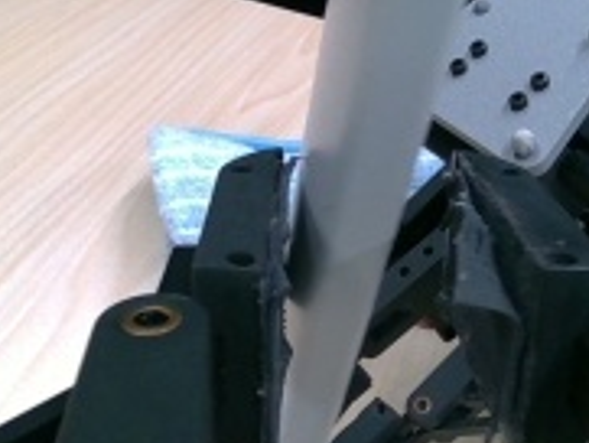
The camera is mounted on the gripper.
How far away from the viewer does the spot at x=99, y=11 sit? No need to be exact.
Depth: 20 inches.
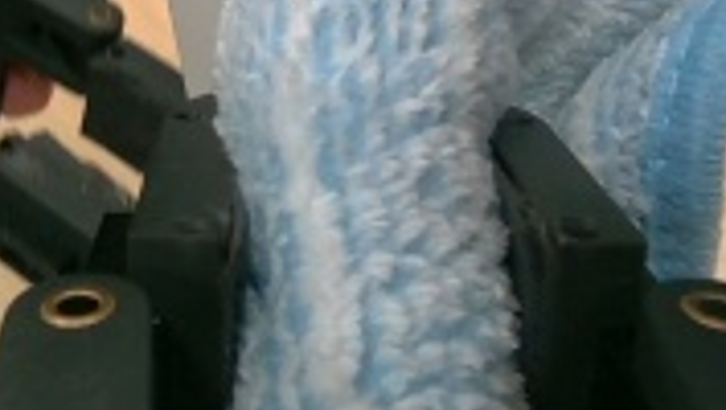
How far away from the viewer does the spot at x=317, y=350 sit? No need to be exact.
Depth: 3 inches.
